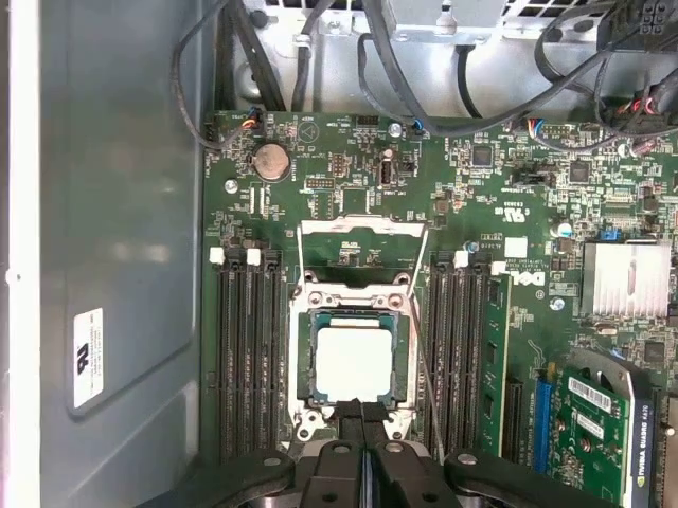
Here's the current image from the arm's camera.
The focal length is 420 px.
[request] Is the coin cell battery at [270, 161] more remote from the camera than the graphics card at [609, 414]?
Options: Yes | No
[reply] Yes
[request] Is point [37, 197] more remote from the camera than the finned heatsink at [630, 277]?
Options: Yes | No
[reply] No
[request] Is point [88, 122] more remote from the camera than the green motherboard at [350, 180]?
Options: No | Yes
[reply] No
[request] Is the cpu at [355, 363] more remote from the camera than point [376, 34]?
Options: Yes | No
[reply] Yes
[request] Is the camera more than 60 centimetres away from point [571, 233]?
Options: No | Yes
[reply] No
